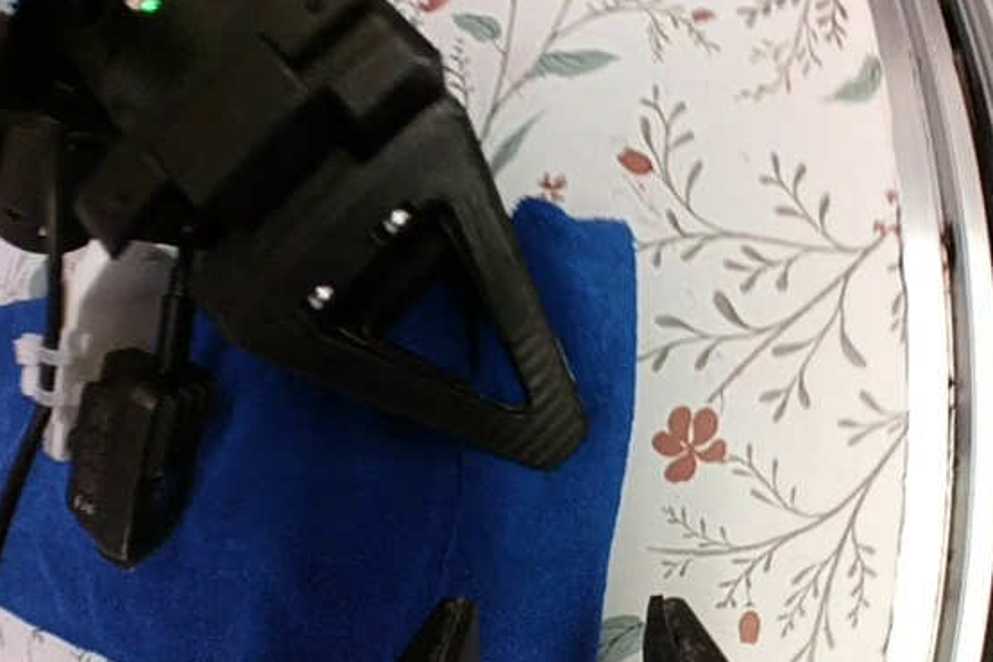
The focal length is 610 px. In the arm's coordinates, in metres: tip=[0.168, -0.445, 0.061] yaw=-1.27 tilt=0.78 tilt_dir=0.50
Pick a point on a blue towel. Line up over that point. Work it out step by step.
Blue towel: pixel (337, 519)
Where the gripper would land: (596, 590)
Offset right in the picture: about -0.069 m
Offset up in the picture: about 0.015 m
Picture right, in the arm's axes = (cos(yaw), sin(yaw)) = (cos(-1.27), sin(-1.27)) = (0.296, -0.955)
Picture up, in the arm's axes = (-sin(yaw), cos(yaw)) = (0.955, 0.296)
Move = offset right * picture right + offset up * picture up = -0.069 * (0.296, -0.955) + 0.015 * (0.955, 0.296) = (-0.006, 0.070) m
Goal = tip + move = (0.168, -0.445) + (-0.006, 0.070) = (0.162, -0.375) m
Length of the move = sqrt((-0.006)^2 + 0.070^2) = 0.070 m
Lined up before the move (within 0.02 m)? 0.070 >= 0.02, so no
